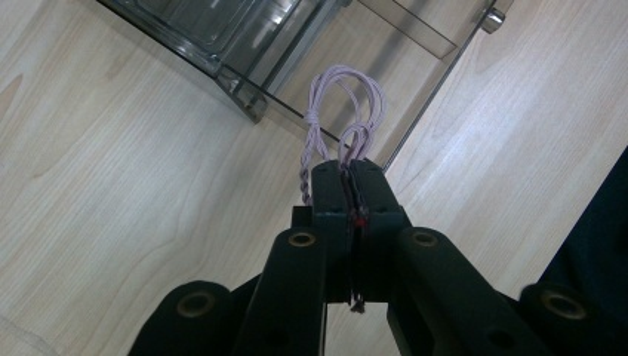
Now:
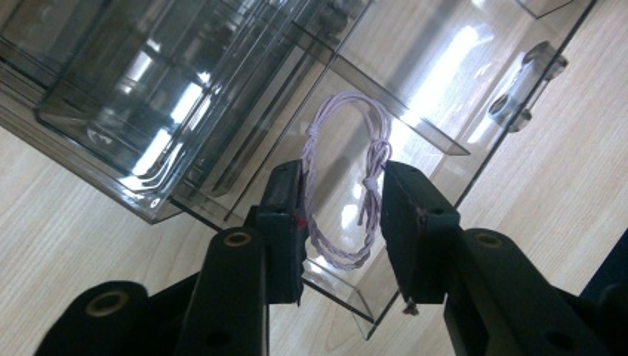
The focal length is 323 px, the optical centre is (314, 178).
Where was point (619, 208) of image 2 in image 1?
[609, 141]
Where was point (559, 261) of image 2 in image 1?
[555, 189]
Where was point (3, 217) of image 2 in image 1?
[74, 145]
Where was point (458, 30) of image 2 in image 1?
out of view
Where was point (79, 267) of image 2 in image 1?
[131, 189]
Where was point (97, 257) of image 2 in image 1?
[146, 180]
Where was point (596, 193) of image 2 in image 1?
[585, 127]
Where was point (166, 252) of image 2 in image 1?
[204, 177]
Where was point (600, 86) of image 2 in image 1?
[582, 33]
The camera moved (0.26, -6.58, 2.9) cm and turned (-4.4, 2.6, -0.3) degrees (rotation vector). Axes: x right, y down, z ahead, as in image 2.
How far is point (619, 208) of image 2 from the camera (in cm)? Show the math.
In image 1: (609, 141)
Lens distortion: small
Corrected for the turn = (609, 141) rotated by (4.4, -2.6, 0.3) degrees = (587, 119)
Disparity in y = 119 - 208 = -89 px
Pixels from centre = 119 - 178 = -59 px
Depth = (focal length * move down - pixels from centre * move ahead) / disparity = (323 * (-6.58) - (-59) * 2.9) / (-89) = (-2125.34 - (-171.1)) / (-89) = -1954.24 / (-89) = 22.0 cm
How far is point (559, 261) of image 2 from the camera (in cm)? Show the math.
In image 1: (555, 189)
Lens distortion: small
Corrected for the turn = (555, 189) rotated by (4.4, -2.6, 0.3) degrees = (533, 165)
Disparity in y = 165 - 261 = -96 px
Pixels from centre = 165 - 178 = -13 px
Depth = (focal length * move down - pixels from centre * move ahead) / disparity = (323 * (-6.58) - (-13) * 2.9) / (-96) = (-2125.34 - (-37.7)) / (-96) = -2087.64 / (-96) = 21.7 cm
